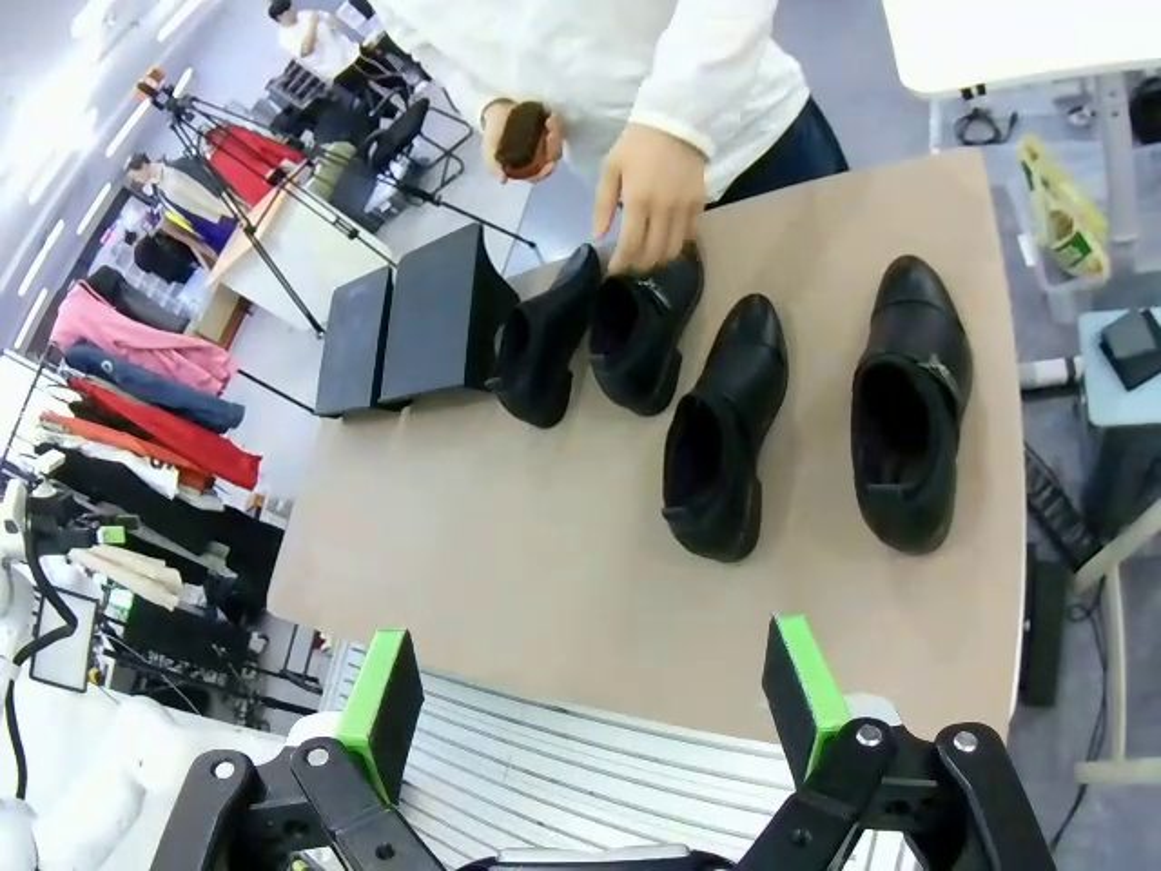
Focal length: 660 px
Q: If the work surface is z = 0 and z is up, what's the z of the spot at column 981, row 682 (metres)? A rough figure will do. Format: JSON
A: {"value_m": 0.00}
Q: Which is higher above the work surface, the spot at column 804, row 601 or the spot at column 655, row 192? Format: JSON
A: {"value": "spot at column 655, row 192"}
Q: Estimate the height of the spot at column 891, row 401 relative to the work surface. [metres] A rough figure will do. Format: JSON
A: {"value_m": 0.07}
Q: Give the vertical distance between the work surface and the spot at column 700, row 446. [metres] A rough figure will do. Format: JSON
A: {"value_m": 0.07}
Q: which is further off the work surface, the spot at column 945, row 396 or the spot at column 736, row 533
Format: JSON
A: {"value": "spot at column 945, row 396"}
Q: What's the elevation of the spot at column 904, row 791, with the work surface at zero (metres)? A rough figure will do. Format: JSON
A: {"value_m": 0.40}
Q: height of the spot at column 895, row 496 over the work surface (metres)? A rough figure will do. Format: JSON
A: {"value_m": 0.09}
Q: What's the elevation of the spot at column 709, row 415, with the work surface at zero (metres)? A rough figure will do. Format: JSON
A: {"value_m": 0.08}
